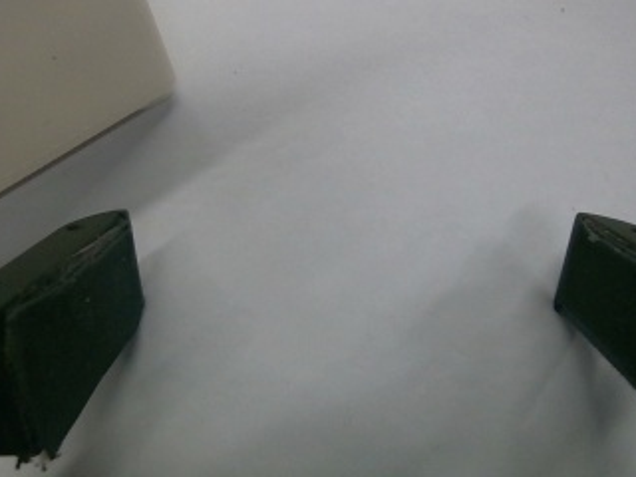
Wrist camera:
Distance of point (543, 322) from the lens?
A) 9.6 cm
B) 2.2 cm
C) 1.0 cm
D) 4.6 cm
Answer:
A)
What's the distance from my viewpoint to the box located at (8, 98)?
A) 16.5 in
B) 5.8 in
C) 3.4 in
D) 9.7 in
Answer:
C)
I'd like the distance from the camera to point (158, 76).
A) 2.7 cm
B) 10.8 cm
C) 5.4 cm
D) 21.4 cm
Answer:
B)
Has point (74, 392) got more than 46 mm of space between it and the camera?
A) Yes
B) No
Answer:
A)
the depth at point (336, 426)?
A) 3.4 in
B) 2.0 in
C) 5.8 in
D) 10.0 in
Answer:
A)
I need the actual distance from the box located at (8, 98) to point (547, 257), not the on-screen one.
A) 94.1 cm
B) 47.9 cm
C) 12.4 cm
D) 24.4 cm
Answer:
C)
